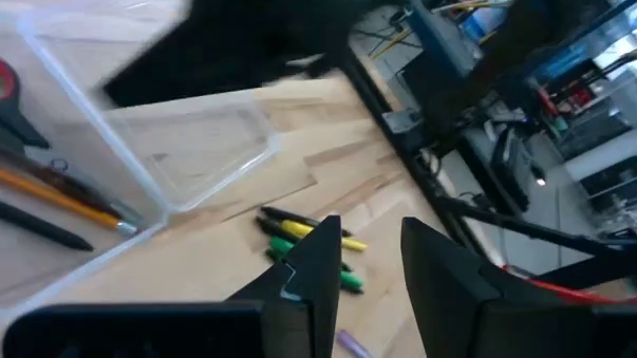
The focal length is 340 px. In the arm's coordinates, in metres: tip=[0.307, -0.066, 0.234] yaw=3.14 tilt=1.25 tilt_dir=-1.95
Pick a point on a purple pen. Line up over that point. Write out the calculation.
Purple pen: at (349, 342)
Where the gripper would land: (98, 357)
Offset right in the image ≈ 0.228 m
Offset up in the image ≈ 0.051 m
Image right, in the arm's axes = (cos(yaw), sin(yaw)) = (cos(3.14), sin(3.14)) = (-1.000, 0.002)
Image up, in the arm's axes = (-sin(yaw), cos(yaw)) = (-0.002, -1.000)
Move = offset right × image right + offset up × image up = 0.228 × (-1.000, 0.002) + 0.051 × (-0.002, -1.000) = (-0.228, -0.051) m
New position = tip + move = (0.307, -0.066) + (-0.228, -0.051) = (0.079, -0.117) m
Length of the move = √((-0.228)² + (-0.051)²) = 0.234 m
Lined up to begin with (within 0.02 m)? 0.234 ≥ 0.02, so no
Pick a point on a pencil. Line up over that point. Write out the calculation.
Pencil: at (11, 179)
Where the gripper would land: (98, 357)
Offset right in the image ≈ -0.101 m
Offset up in the image ≈ 0.098 m
Image right, in the arm's axes = (cos(yaw), sin(yaw)) = (cos(3.14), sin(3.14)) = (-1.000, 0.002)
Image up, in the arm's axes = (-sin(yaw), cos(yaw)) = (-0.002, -1.000)
Move = offset right × image right + offset up × image up = -0.101 × (-1.000, 0.002) + 0.098 × (-0.002, -1.000) = (0.101, -0.098) m
New position = tip + move = (0.307, -0.066) + (0.101, -0.098) = (0.408, -0.164) m
Length of the move = √(0.101² + (-0.098)²) = 0.141 m
Lined up to begin with (within 0.02 m)? 0.141 ≥ 0.02, so no
